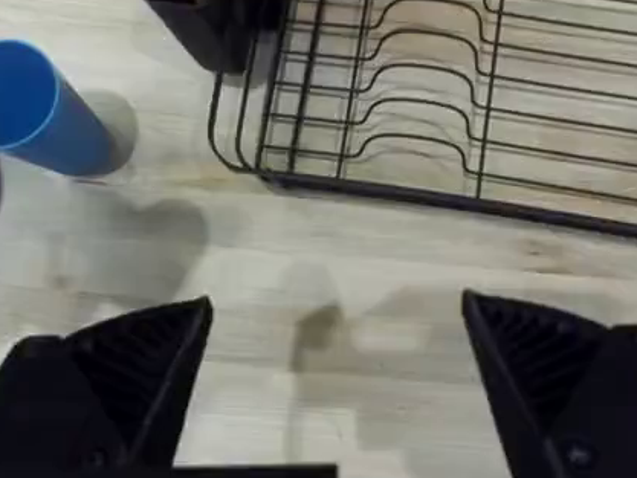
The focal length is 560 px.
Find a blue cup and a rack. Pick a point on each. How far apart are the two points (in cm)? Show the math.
Blue cup: pixel (26, 96), depth ≈ 42.7 cm
Rack: pixel (491, 115), depth ≈ 45.5 cm
Difference across the image ≈ 36.3 cm
Depth difference = 45.5 - 42.7 = 2.8 cm
Total distance = √(difference across the image² + depth difference²) = √(36.3² + 2.8²) = 36.4 cm
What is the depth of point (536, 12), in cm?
46.6
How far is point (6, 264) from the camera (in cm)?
45.5
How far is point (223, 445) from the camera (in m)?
0.427
